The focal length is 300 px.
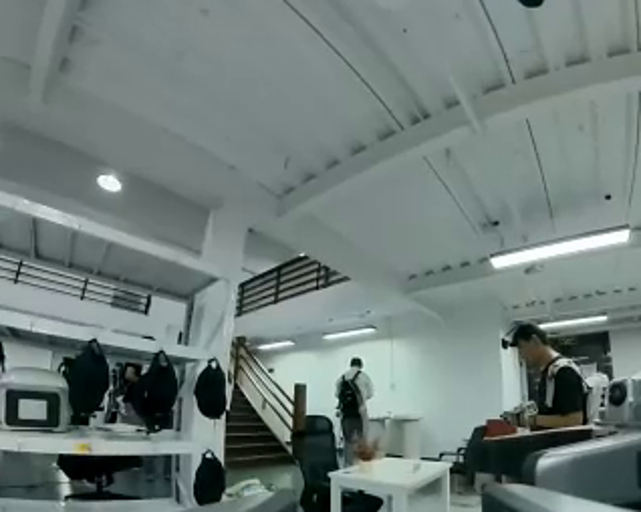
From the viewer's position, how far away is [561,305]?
12.276ft

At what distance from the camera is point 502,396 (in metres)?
3.337

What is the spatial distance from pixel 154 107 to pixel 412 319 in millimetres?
4398

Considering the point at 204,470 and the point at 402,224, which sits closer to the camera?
the point at 204,470

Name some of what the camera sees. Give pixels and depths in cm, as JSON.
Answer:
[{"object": "white desk", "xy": [394, 482], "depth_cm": 135.9}, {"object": "chair", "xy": [317, 452], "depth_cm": 211.5}]

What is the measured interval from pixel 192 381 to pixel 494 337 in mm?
3959

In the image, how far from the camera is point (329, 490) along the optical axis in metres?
1.723

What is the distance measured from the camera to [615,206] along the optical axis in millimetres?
1948

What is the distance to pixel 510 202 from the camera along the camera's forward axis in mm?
2172

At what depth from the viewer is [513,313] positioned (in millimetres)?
4244

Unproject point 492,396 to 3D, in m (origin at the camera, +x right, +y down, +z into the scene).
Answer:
(2.379, 1.874, 3.431)

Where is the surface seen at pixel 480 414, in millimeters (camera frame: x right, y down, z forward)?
(2198, 2133, 3394)

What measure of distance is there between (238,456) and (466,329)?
3.965m

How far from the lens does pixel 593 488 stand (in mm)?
71

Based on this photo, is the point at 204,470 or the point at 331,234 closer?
the point at 204,470

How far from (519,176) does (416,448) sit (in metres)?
3.862

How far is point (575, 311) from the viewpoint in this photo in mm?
3568

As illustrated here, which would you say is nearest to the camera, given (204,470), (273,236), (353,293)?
(204,470)
